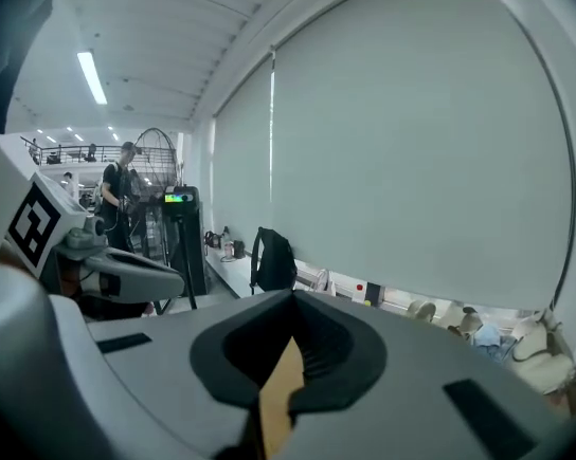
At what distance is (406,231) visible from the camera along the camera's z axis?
0.631m

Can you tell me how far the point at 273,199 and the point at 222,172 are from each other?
4.093 feet

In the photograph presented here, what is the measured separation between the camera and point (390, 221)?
0.680 meters

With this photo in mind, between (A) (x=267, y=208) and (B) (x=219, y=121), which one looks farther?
(B) (x=219, y=121)

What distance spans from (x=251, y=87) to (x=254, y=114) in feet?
1.458

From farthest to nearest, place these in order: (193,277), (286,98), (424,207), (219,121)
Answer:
(219,121) → (193,277) → (286,98) → (424,207)

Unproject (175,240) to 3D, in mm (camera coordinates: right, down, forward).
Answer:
(-1189, 132, 1510)

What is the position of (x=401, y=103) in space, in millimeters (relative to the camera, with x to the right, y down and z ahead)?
(539, -590, 513)

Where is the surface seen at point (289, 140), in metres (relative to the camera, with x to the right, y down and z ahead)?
(0.008, -0.670, 1.079)

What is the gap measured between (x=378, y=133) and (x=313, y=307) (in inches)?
34.15

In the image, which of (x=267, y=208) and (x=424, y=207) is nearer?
(x=424, y=207)

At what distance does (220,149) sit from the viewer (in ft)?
6.949

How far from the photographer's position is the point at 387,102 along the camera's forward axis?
561 mm

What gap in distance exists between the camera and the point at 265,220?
4.678ft

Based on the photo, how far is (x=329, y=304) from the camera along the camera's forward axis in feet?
0.289

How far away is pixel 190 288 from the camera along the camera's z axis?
2.991 feet

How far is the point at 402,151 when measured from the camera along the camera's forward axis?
22.73 inches

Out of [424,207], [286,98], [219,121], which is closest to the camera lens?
[424,207]

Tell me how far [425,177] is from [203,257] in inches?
80.69

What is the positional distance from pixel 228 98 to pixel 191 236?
199.2 cm

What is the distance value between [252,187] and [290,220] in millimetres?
622

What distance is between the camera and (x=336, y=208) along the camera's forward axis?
884 mm

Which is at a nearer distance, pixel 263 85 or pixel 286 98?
pixel 286 98
